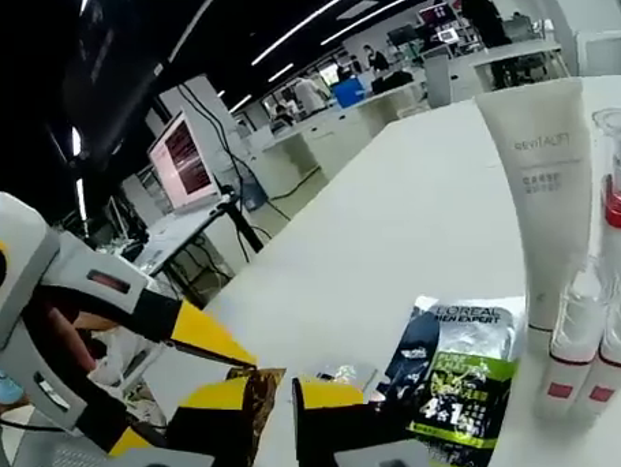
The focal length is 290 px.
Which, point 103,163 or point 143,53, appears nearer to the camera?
point 143,53

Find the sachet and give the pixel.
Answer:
(255, 395)

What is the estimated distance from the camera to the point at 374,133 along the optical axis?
101.98 inches

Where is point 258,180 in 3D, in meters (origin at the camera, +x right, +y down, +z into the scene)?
(-0.693, -0.720, 3.837)

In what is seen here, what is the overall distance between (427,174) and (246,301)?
0.419 metres

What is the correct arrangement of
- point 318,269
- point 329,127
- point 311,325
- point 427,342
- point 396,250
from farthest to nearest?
point 329,127 > point 318,269 > point 396,250 > point 311,325 > point 427,342

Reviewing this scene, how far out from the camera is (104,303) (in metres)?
0.117

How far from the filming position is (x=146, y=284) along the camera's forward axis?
0.444ft

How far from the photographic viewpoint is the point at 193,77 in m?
4.216

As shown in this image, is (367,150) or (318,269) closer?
(318,269)

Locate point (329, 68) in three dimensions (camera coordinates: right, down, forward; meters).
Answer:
(0.485, -3.364, 5.229)

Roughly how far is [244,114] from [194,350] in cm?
578.7

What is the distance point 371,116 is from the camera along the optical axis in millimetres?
2569

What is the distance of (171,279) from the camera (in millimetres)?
1568

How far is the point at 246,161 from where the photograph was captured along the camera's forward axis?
3.784 metres

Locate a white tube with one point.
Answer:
(542, 182)

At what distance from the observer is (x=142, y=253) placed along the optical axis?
0.725m

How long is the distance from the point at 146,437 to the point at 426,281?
296mm

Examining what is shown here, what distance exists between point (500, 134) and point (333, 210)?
512 mm
